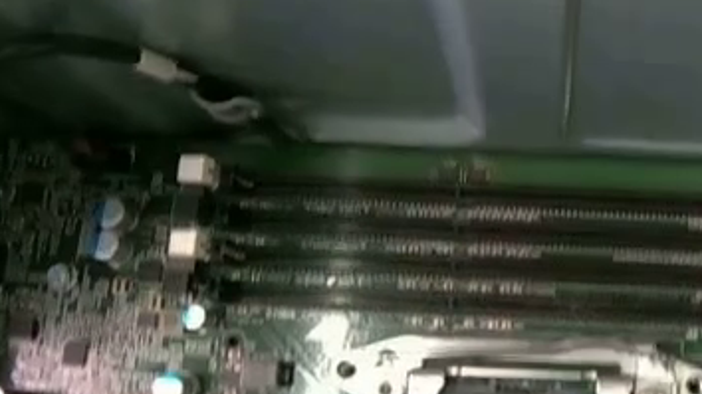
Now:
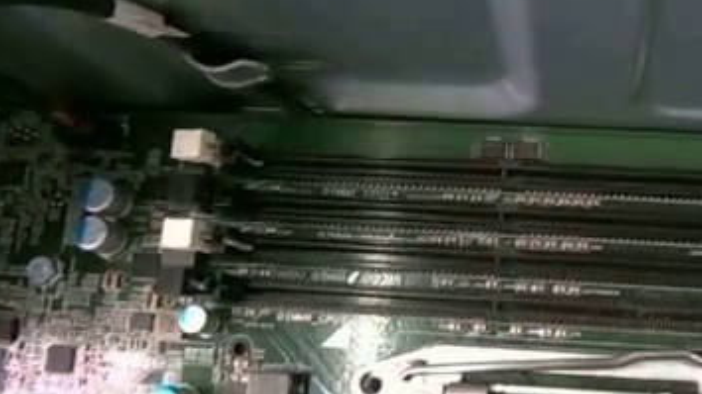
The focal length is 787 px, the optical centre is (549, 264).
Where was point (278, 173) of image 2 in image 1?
[267, 192]
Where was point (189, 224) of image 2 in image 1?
[193, 236]
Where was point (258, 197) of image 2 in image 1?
[250, 213]
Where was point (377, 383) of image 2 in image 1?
[352, 368]
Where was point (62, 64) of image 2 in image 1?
[86, 102]
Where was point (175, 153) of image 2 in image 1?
[181, 177]
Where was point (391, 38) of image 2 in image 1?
[365, 82]
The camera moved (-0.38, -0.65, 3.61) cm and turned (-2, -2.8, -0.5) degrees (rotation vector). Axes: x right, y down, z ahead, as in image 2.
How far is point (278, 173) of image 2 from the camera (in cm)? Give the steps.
In image 1: (267, 192)
Lens distortion: small
With the camera's turn undone = (267, 192) rotated by (2, 2.8, 0.5) degrees = (309, 163)
Disparity in x = 309 - 278 = 31 px
Pixels from centre = 309 - 549 = -240 px
Depth = (focal length × move right - pixels from centre × move ahead) / disparity = (787 × (-0.38) - (-240) × 3.61) / 31 = (-299.06 - (-866.4)) / 31 = 567.34 / 31 = 18.3 cm
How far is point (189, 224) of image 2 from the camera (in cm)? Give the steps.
In image 1: (193, 236)
Lens distortion: small
With the camera's turn undone = (193, 236) rotated by (2, 2.8, 0.5) degrees = (238, 206)
Disparity in x = 238 - 189 = 49 px
Pixels from centre = 238 - 549 = -311 px
Depth = (focal length × move right - pixels from centre × move ahead) / disparity = (787 × (-0.38) - (-311) × 3.61) / 49 = (-299.06 - (-1122.71)) / 49 = 823.65 / 49 = 16.8 cm
